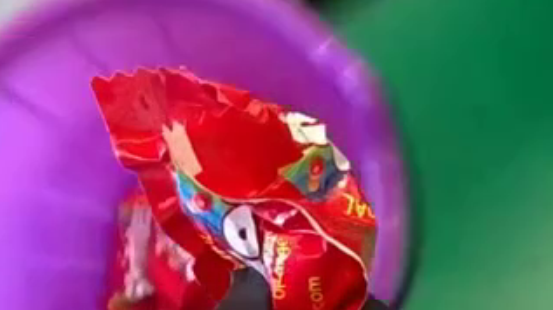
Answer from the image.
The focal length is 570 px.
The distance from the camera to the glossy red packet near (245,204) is 9.4 centimeters.
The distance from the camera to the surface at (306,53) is 17.6 centimeters.
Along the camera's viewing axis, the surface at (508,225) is 28.0 centimeters out.
